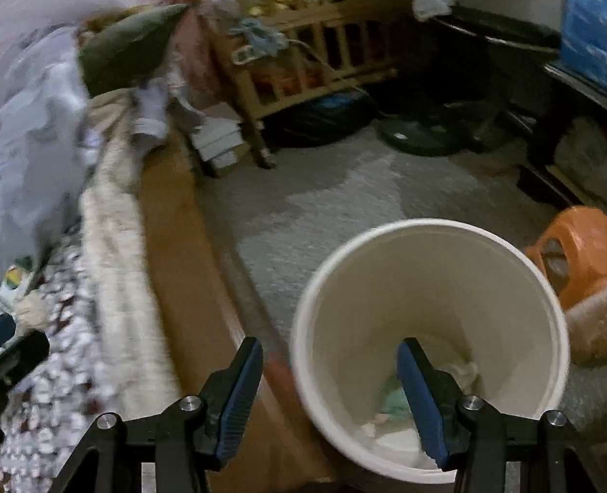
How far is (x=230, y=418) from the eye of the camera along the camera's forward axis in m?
0.072

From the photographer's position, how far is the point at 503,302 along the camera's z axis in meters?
0.299

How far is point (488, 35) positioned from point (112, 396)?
1087mm

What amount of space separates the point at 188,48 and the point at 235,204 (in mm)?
886

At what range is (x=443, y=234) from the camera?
0.316 metres

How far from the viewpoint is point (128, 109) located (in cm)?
39.4

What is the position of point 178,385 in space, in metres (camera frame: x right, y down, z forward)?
(-0.082, 0.087, 0.165)

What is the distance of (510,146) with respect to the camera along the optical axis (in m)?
0.929

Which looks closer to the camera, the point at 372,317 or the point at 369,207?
the point at 372,317

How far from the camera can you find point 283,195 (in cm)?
98.9

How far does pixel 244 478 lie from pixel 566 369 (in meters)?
0.277

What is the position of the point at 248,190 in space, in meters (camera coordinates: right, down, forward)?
(-0.196, -0.202, 1.051)

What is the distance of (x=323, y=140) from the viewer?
1.106 m

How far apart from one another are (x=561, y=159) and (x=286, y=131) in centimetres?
95.2

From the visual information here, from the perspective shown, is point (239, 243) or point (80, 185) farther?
point (239, 243)

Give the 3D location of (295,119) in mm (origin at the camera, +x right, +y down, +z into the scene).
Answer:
(-37, -476, 1053)

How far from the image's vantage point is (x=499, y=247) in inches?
10.98

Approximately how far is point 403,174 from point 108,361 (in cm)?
95.1

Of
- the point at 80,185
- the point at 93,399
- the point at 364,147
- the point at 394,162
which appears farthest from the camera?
the point at 364,147

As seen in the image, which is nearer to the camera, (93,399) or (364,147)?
(93,399)

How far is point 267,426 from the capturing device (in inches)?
5.83

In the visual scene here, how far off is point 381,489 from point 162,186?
2.026ft

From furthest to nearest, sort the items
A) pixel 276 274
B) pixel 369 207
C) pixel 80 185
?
pixel 369 207
pixel 276 274
pixel 80 185
